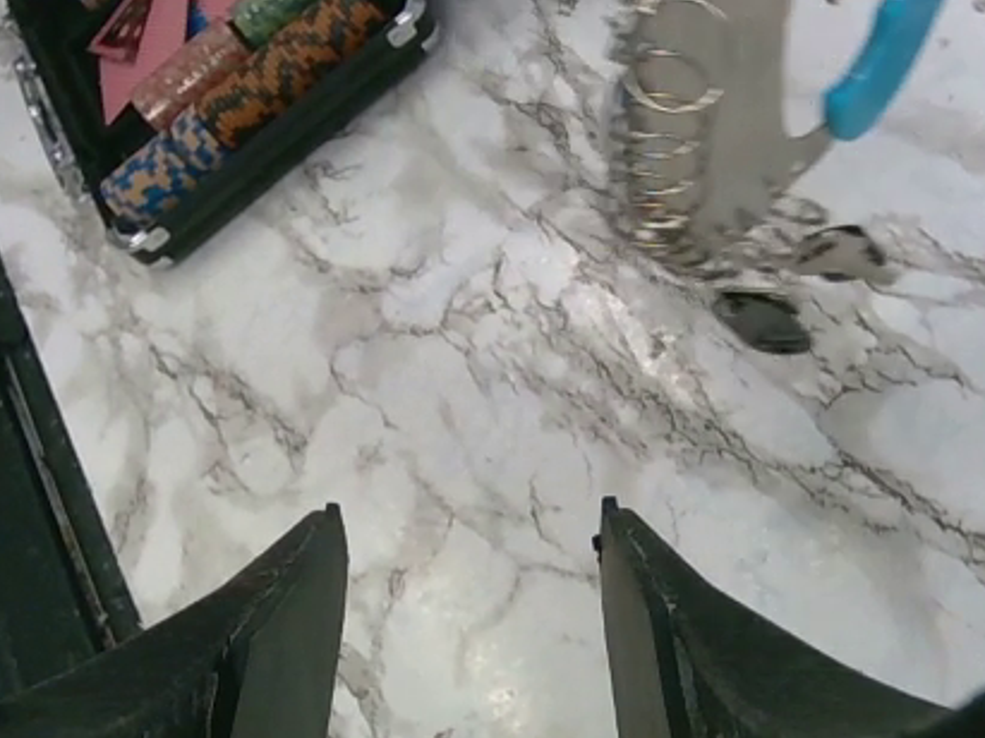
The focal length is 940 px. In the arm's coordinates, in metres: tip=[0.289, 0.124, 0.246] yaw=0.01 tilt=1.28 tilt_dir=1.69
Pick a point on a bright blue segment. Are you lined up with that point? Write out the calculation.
Bright blue segment: at (856, 101)
Spot straight below the gripper: (708, 676)
Offset right in the image ≈ 0.075 m
Offset up in the image ≈ 0.135 m
Image right, in the arm's axes = (cos(yaw), sin(yaw)) = (cos(0.01), sin(0.01)) = (1.000, 0.010)
Image up, in the arm's axes = (-sin(yaw), cos(yaw)) = (-0.010, 1.000)
Move = offset right * image right + offset up * image up = 0.075 * (1.000, 0.010) + 0.135 * (-0.010, 1.000) = (0.074, 0.136) m
New position = tip + move = (0.289, 0.124) + (0.074, 0.136) = (0.363, 0.260) m
Length of the move = sqrt(0.074^2 + 0.136^2) = 0.155 m
Lined up (within 0.02 m)? 0.155 >= 0.02, so no
